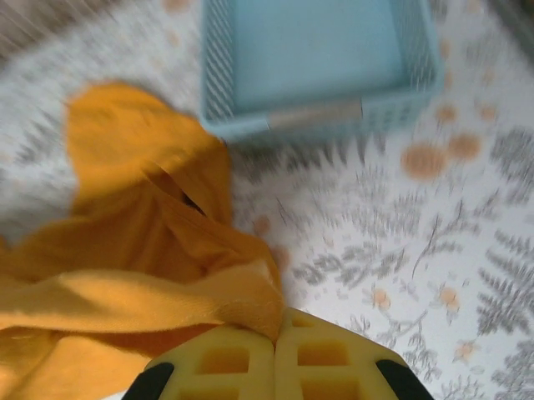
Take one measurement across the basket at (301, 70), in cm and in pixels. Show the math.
Real size ≈ 21.4 cm
Edges: (202, 71), (442, 71)
Apparent size = 442 − 202 = 240 px
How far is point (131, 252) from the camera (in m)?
0.348
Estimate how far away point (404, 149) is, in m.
0.330
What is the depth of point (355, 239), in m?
0.319
